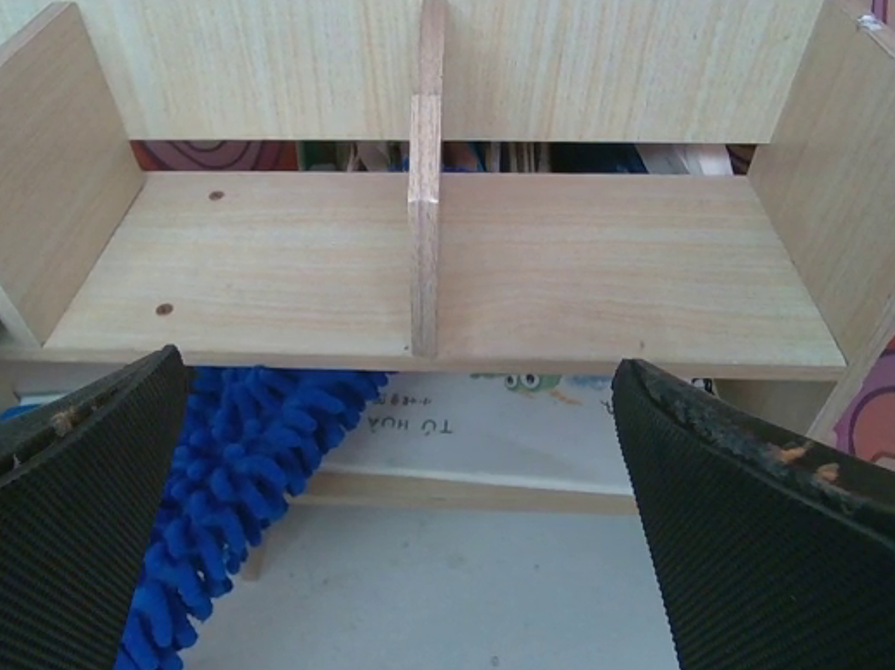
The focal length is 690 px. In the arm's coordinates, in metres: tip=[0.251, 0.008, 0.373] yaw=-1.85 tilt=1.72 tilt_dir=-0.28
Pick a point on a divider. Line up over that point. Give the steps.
Divider: at (425, 142)
Where the gripper would land: (414, 618)
Offset right in the picture ≈ 0.007 m
Offset up in the picture ≈ 0.126 m
Picture right, in the arm's axes = (cos(yaw), sin(yaw)) = (cos(-1.85), sin(-1.85)) = (-0.276, -0.961)
Picture up, in the arm's axes = (-sin(yaw), cos(yaw)) = (0.961, -0.276)
Move = offset right · picture right + offset up · picture up = 0.007 · (-0.276, -0.961) + 0.126 · (0.961, -0.276) = (0.119, -0.042) m
Target = tip + move = (0.251, 0.008) + (0.119, -0.042) = (0.370, -0.034) m
Distance to move = √(0.119² + (-0.042)²) = 0.126 m
Already lined up (within 0.02 m)? 0.126 ≥ 0.02, so no
